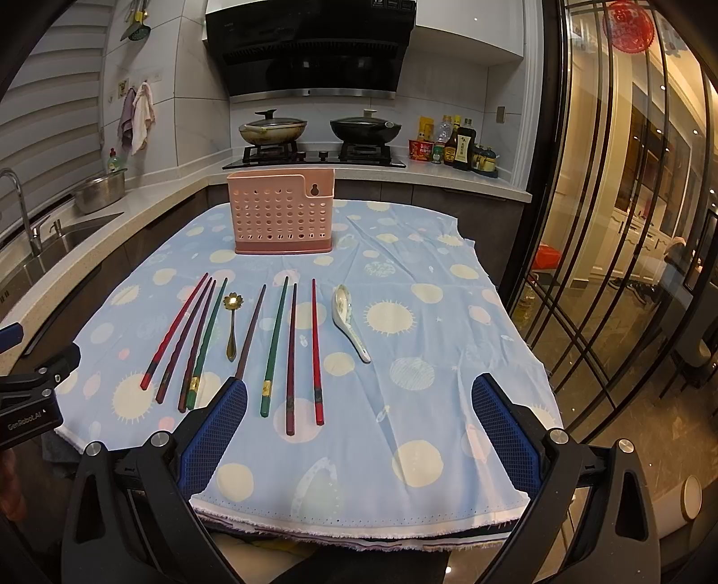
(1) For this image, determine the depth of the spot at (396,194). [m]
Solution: roughly 0.985 meters
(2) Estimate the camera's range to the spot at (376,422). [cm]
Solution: roughly 24.2 centimeters
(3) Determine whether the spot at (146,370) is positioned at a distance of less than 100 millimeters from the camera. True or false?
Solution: false
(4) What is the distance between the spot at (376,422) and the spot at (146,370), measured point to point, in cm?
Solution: roughly 27.1 centimeters
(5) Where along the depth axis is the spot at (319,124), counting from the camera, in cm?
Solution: roughly 127.9 centimeters
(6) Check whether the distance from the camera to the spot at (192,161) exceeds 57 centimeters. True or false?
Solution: true
